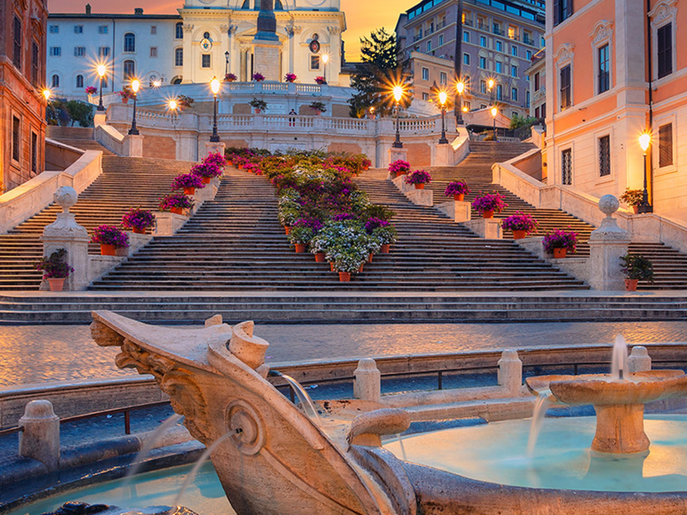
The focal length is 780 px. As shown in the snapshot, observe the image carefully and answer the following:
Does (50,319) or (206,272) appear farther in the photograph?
(206,272)

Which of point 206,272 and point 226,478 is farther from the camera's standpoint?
point 206,272

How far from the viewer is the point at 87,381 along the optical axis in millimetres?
8353

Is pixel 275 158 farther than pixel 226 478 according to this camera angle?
Yes

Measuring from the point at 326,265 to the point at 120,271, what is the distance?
5.57m

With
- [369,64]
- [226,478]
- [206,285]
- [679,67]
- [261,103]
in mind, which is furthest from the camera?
[369,64]

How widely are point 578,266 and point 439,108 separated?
44.3 m

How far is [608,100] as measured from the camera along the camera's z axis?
3265 centimetres

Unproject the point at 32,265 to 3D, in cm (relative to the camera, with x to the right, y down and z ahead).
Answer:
(-834, 20, 2062)

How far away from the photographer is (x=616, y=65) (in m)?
32.0

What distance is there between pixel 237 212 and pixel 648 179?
529 inches

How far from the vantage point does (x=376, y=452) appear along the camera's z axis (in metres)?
4.66

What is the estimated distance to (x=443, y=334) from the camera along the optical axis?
578 inches

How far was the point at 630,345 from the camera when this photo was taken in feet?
35.3

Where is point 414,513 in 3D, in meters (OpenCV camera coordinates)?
(0.40, 1.46, 4.53)

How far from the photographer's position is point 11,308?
1636 cm

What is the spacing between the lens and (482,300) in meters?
17.9

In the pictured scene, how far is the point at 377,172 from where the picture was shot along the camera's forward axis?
38038 millimetres

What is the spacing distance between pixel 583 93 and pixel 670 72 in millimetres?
5177

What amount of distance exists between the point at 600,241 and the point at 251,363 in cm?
1826

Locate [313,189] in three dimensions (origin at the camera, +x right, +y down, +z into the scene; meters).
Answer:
(-1.00, -2.28, 25.75)

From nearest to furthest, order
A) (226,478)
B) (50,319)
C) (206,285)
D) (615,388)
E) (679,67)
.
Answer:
(226,478), (615,388), (50,319), (206,285), (679,67)

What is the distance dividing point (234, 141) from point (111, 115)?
23.8ft
